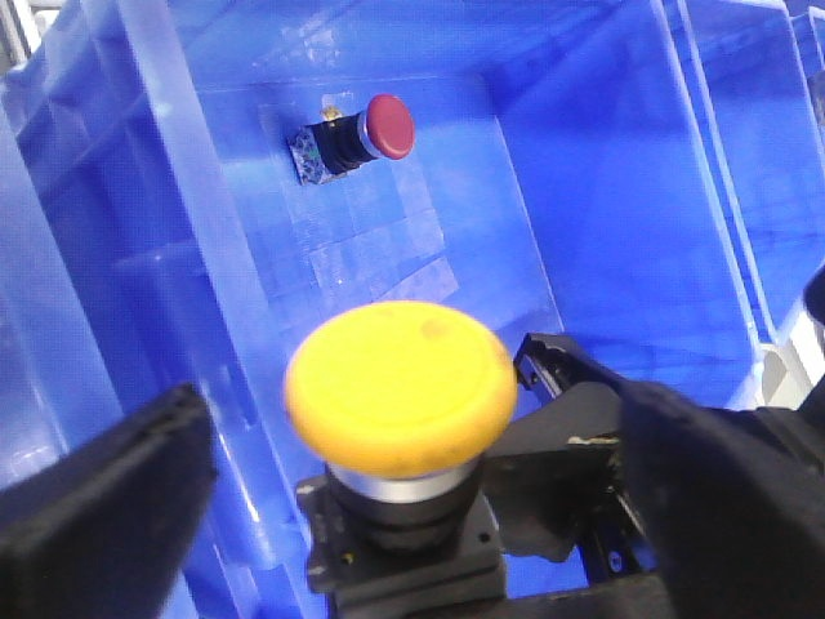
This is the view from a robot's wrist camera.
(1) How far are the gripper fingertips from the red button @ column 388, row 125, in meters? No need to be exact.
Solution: 0.27 m
